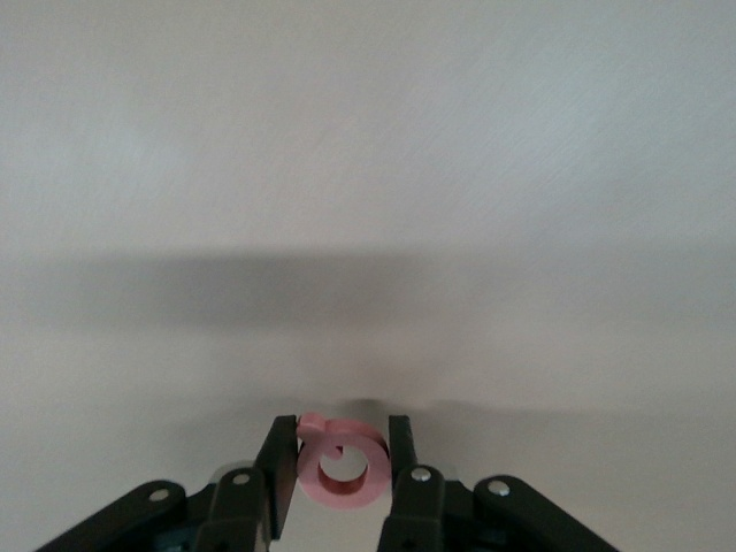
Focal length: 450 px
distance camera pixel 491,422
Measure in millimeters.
173 mm
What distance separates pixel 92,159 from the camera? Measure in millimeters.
171 mm
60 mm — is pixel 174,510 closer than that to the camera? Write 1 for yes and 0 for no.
0
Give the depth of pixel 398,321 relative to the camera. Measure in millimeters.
170 mm
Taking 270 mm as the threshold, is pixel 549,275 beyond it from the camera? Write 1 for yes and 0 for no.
0
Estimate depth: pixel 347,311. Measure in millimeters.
171 mm
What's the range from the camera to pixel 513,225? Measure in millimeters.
161 mm
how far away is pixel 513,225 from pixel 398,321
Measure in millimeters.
55 mm
